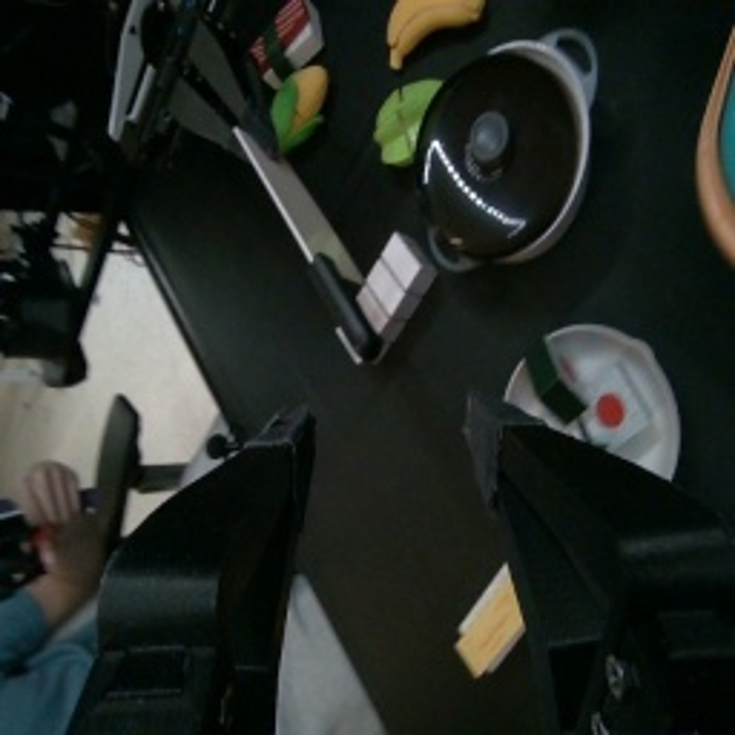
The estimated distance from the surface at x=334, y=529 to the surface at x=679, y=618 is 441 millimetres.
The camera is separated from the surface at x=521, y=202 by 318 millimetres.
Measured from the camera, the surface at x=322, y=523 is 499 millimetres away.
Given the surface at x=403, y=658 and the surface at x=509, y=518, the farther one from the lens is the surface at x=403, y=658.
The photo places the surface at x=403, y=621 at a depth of 441 millimetres.
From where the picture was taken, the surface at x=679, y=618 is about 71 millimetres away.
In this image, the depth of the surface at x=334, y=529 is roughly 491 millimetres.
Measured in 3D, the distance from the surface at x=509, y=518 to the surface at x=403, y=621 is 359 millimetres.
